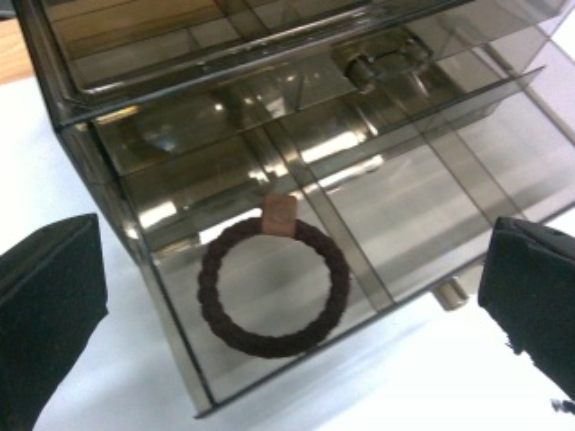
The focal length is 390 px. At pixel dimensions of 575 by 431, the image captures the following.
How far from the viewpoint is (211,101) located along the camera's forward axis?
0.126 m

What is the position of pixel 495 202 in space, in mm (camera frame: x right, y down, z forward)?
(118, -8, 233)

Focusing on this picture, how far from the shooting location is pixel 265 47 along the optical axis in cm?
12.6

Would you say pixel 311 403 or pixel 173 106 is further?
pixel 311 403

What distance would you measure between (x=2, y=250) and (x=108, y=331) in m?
0.073

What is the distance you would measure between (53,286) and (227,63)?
0.084 metres

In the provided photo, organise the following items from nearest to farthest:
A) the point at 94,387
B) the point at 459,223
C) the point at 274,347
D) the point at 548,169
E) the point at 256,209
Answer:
the point at 274,347, the point at 94,387, the point at 256,209, the point at 459,223, the point at 548,169

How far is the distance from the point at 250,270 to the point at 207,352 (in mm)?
45

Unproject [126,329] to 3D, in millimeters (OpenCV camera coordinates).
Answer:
(-76, 54, 177)

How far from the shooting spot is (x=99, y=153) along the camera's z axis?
118mm

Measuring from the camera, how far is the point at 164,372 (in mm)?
171

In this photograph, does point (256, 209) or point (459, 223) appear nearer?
point (256, 209)

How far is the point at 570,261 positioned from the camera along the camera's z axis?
0.070 meters

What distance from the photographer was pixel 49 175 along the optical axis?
0.697ft

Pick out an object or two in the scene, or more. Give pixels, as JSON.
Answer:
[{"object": "hair tie", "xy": [274, 288]}]

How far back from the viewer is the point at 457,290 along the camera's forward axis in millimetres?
153

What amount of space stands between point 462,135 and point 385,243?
0.317 feet

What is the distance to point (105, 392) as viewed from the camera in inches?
6.46
